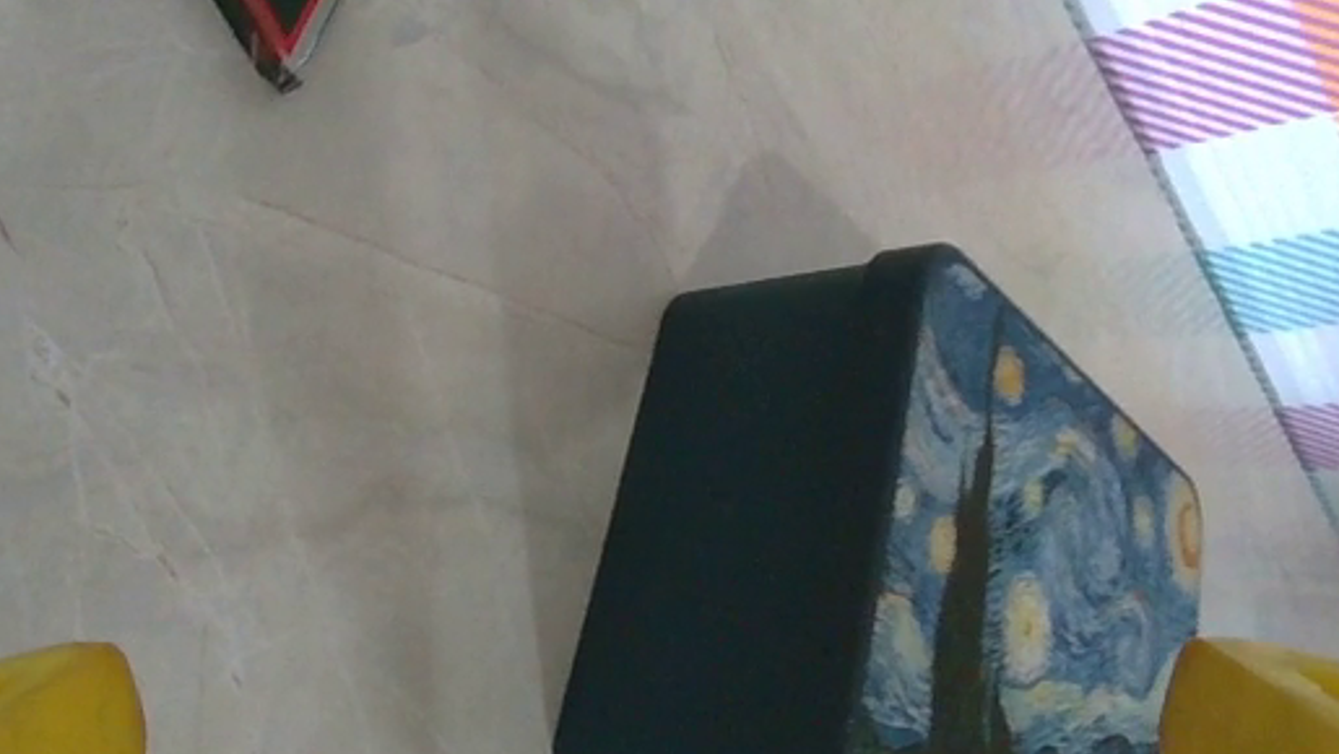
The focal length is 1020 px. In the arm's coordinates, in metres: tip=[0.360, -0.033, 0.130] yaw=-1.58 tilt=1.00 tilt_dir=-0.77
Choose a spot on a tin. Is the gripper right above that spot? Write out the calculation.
Tin: pixel (971, 547)
Spot straight below the gripper: (153, 624)
Offset right in the picture ≈ 0.129 m
Offset up in the picture ≈ 0.010 m
Picture right, in the arm's axes = (cos(yaw), sin(yaw)) = (cos(-1.58), sin(-1.58)) = (-0.009, -1.000)
Picture up, in the arm's axes = (-sin(yaw), cos(yaw)) = (1.000, -0.009)
Move = offset right × picture right + offset up × picture up = 0.129 × (-0.009, -1.000) + 0.010 × (1.000, -0.009) = (0.009, -0.129) m
Goal = tip + move = (0.360, -0.033) + (0.009, -0.129) = (0.369, -0.162) m
Length of the move = √(0.009² + (-0.129)²) = 0.129 m
Lined up (within 0.02 m)? 0.129 ≥ 0.02, so no
